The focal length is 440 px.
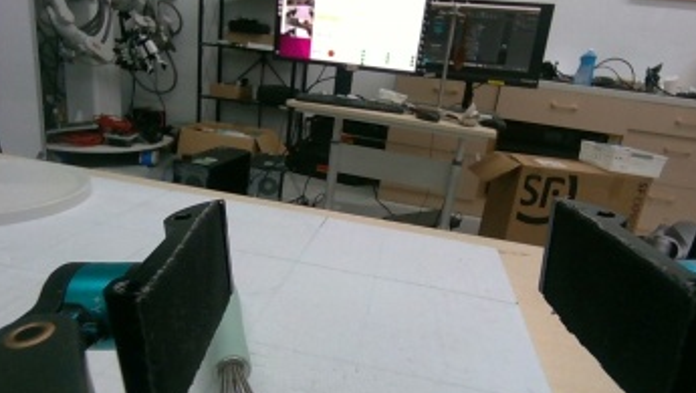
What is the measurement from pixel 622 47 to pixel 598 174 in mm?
1670

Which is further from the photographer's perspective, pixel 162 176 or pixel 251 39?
pixel 251 39

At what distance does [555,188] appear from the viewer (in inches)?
64.91

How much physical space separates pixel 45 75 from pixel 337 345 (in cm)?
313.3

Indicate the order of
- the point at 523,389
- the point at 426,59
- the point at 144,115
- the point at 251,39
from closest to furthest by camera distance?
the point at 523,389, the point at 426,59, the point at 251,39, the point at 144,115

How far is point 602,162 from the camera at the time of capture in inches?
68.39

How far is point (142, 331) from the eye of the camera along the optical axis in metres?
0.063

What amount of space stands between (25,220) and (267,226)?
22.7 centimetres

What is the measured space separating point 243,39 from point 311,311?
304.3cm

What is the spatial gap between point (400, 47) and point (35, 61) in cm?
190.3

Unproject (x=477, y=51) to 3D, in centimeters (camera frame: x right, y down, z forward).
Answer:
(53.3, -60.0, 183.5)

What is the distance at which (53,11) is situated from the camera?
245.2 centimetres

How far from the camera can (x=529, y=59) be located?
5.906 ft

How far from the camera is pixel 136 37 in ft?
9.528

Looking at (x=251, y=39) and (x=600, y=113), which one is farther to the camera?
(x=251, y=39)

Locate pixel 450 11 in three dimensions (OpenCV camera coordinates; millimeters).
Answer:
(420, -760, 1819)

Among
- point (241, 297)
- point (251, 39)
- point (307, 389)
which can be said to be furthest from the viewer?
point (251, 39)

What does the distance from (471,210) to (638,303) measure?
2.638m

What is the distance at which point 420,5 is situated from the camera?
1752 millimetres

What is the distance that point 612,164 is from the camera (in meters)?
1.691

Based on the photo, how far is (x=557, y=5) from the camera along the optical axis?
279.3 cm

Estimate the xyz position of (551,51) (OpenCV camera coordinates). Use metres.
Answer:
(1.310, -0.934, 2.858)
